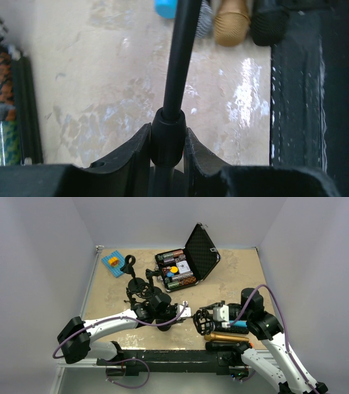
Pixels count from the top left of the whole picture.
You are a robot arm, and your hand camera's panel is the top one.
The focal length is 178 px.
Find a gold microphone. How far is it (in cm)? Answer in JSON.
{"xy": [232, 22], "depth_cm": 22.6}
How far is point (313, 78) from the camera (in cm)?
24.3
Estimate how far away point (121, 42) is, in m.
0.288
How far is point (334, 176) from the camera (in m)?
0.223
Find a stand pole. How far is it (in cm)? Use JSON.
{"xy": [178, 61], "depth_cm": 9.0}
